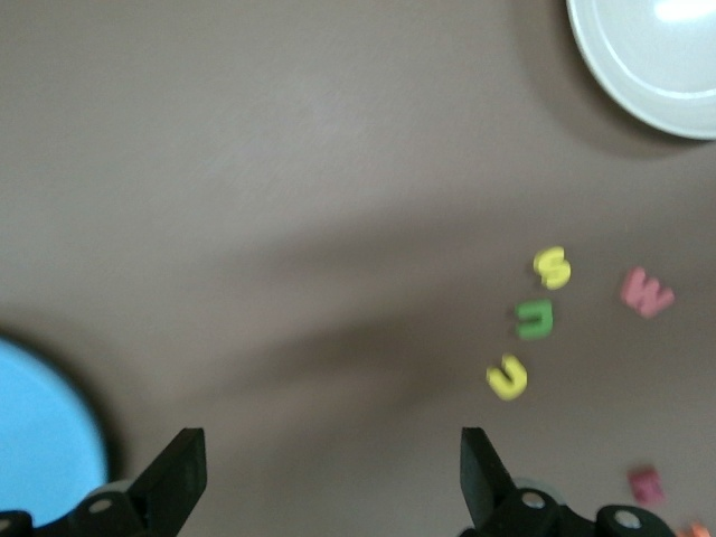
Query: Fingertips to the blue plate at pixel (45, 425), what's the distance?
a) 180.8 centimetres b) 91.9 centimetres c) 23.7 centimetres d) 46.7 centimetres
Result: c)
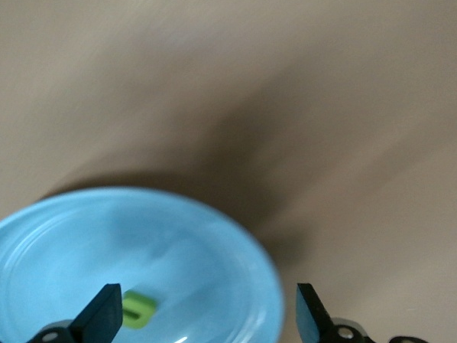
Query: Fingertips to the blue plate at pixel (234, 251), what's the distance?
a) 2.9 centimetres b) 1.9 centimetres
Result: a)
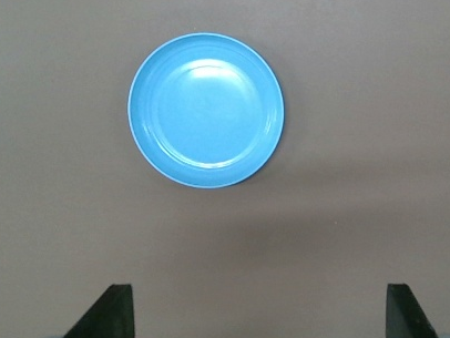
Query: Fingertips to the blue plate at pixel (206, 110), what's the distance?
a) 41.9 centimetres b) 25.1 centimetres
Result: a)
